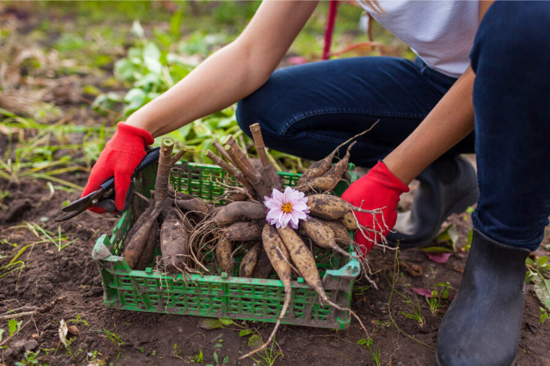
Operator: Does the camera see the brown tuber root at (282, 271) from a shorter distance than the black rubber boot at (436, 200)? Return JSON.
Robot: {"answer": true}
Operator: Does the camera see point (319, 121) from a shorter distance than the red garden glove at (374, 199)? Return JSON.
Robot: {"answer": false}
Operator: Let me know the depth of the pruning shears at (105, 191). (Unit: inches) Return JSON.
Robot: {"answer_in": 36.9}
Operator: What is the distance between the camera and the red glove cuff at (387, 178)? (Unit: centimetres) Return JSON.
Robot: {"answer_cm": 95.2}
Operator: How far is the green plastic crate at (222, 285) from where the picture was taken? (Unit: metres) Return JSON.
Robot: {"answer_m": 0.856}
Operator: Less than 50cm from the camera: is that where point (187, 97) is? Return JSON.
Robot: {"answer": false}
